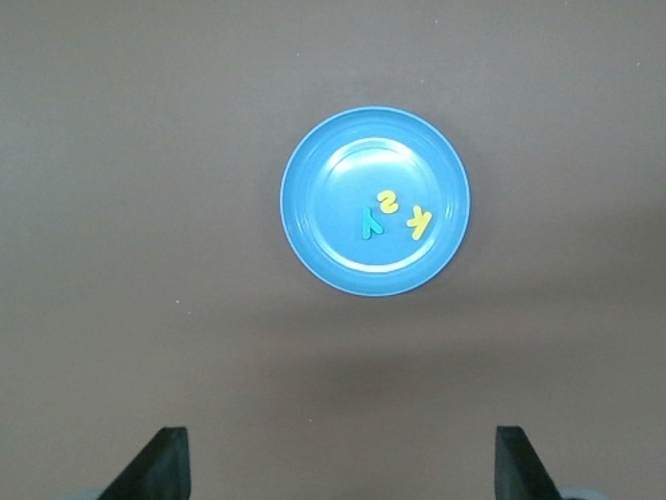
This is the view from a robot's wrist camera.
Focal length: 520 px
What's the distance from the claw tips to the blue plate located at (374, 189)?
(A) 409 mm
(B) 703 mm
(A) 409 mm

